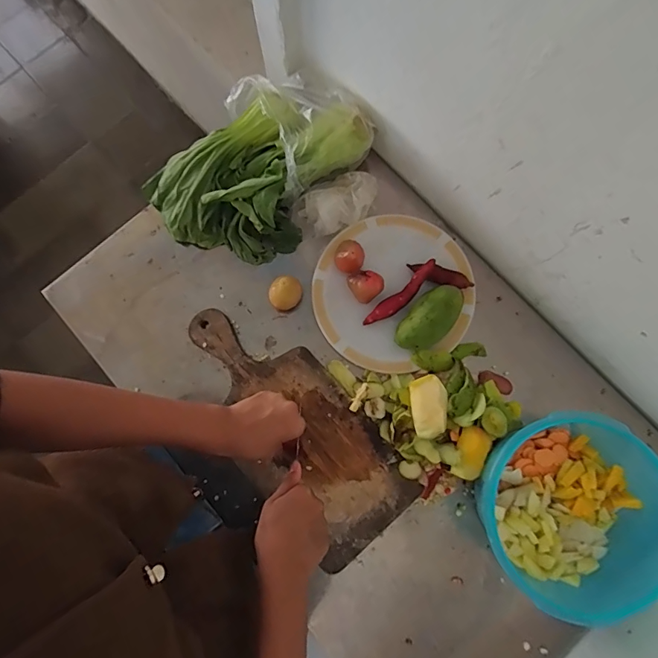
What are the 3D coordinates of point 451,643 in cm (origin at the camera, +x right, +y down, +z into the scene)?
(15.1, 38.9, 52.2)

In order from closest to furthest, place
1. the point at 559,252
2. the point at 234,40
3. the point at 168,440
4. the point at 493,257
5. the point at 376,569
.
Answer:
1. the point at 168,440
2. the point at 559,252
3. the point at 376,569
4. the point at 493,257
5. the point at 234,40

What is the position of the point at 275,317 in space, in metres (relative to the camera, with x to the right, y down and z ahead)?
(-0.078, -0.017, 0.607)

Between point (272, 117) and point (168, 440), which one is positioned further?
point (272, 117)

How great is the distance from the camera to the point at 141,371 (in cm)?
58.8

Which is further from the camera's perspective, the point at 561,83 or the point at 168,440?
the point at 168,440

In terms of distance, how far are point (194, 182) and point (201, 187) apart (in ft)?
0.05

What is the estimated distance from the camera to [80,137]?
1508mm

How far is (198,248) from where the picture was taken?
623 mm

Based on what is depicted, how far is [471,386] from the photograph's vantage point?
541 mm

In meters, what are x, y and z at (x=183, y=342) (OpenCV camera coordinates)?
(-0.207, 0.020, 0.600)

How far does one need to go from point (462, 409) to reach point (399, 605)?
255 mm

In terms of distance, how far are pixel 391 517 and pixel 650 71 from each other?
1.660ft

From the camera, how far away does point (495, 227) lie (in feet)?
1.76

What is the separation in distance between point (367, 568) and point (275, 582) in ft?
0.59

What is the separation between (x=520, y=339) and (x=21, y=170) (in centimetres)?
173.0

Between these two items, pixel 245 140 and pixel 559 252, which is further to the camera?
pixel 245 140

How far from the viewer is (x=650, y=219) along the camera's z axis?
35.9cm

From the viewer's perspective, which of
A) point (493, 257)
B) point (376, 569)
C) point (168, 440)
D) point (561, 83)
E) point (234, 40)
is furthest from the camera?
point (234, 40)

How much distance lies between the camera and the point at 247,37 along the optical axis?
0.83 m

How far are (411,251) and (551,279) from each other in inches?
7.16

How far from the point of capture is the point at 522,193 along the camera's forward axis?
458mm

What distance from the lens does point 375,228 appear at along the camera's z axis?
601 millimetres
